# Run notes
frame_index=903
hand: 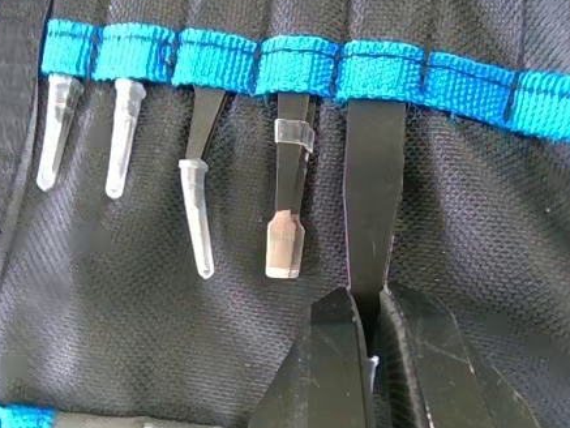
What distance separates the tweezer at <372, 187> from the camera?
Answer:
10.3 centimetres
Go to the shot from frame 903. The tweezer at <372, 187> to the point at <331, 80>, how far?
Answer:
2.4 centimetres
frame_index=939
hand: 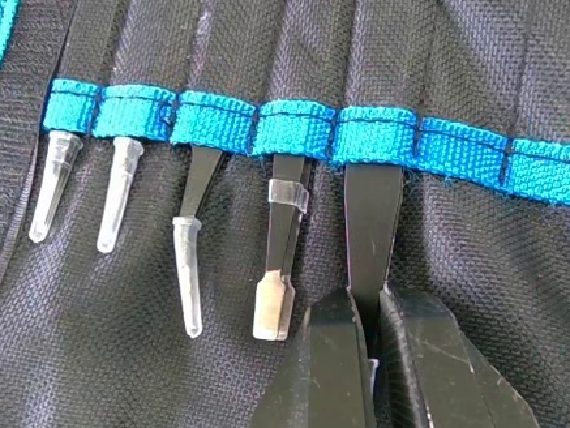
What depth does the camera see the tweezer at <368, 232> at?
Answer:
9.9 centimetres
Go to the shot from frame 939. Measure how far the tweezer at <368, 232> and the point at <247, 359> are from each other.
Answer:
3.5 centimetres
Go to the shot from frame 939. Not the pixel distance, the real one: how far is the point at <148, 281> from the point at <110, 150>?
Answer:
3.1 centimetres
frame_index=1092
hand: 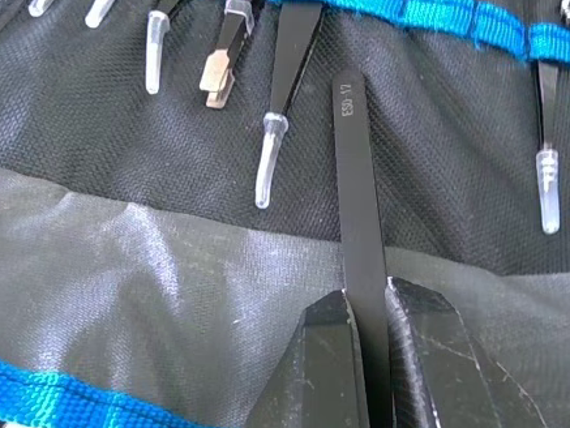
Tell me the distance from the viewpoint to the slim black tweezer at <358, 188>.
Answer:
11.4 centimetres
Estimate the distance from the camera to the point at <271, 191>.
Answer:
12.3 centimetres
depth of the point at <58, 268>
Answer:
11.1 centimetres
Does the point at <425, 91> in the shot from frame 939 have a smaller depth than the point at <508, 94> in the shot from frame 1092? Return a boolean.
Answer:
true
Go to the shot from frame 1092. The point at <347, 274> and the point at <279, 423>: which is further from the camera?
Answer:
the point at <347, 274>
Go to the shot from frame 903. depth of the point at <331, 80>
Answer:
10.8 centimetres
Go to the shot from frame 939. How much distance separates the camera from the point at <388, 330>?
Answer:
8.1 centimetres
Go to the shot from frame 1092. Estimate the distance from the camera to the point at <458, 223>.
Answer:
11.6 centimetres
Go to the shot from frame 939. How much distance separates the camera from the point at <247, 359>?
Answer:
10.2 centimetres
